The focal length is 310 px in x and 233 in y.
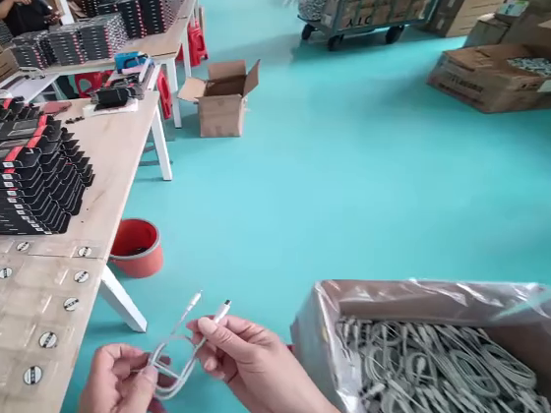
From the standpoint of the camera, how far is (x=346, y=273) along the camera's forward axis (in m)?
1.670

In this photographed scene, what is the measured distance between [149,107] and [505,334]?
4.302 feet

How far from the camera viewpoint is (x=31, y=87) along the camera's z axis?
161.3 centimetres

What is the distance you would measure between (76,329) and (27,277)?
0.672 feet

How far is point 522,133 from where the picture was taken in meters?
2.670

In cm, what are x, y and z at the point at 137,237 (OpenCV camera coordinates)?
(-57.9, 19.2, 131.2)

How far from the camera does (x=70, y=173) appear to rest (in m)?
0.726

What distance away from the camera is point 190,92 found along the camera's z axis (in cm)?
211.3

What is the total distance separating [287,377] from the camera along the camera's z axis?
31.7cm

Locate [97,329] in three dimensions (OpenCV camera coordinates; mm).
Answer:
(-582, 577, 989)

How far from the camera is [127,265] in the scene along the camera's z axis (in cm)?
134.8

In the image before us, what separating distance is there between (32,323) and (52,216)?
0.321 meters

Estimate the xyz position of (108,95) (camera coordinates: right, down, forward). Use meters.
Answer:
(-0.724, -0.687, 1.263)

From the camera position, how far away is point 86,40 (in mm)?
1651

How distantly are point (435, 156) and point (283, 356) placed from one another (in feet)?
7.583

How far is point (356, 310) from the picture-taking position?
0.641 m

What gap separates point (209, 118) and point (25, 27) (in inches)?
68.77
